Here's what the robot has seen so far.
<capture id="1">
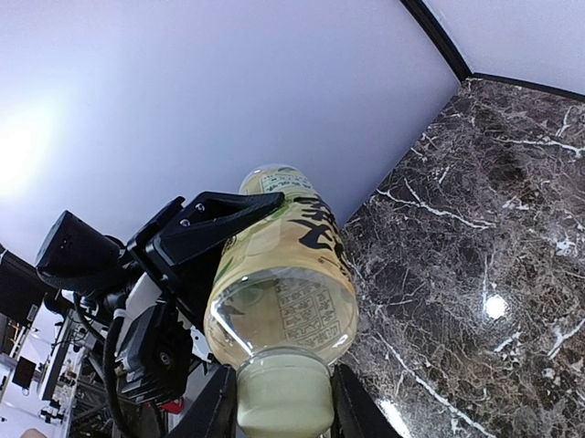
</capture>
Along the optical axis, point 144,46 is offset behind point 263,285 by 35 centimetres.
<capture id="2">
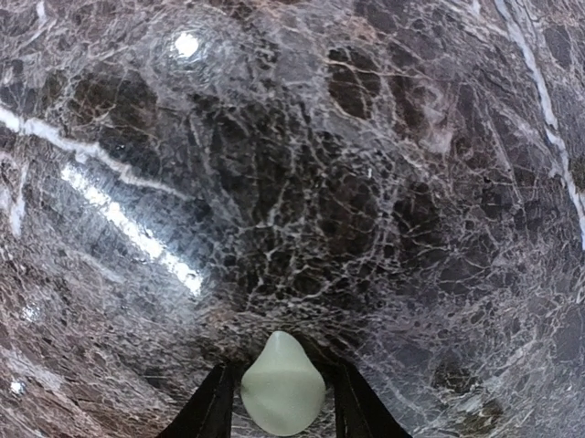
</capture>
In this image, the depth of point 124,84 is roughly 8 centimetres.
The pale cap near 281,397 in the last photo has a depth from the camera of 8 centimetres.
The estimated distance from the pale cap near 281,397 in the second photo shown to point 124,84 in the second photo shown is 10 centimetres.
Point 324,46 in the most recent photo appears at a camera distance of 7 centimetres.
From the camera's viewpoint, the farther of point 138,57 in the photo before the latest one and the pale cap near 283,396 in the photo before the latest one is point 138,57 in the photo before the latest one.
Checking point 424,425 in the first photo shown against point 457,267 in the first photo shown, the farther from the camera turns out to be point 457,267 in the first photo shown.
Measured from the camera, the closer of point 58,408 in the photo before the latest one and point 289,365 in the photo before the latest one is point 289,365 in the photo before the latest one.
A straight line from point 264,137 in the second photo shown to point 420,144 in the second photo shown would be 4 centimetres long.
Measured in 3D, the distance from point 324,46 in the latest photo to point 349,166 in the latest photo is 3 centimetres.
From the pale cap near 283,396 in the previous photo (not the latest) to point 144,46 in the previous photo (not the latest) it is 59 centimetres.
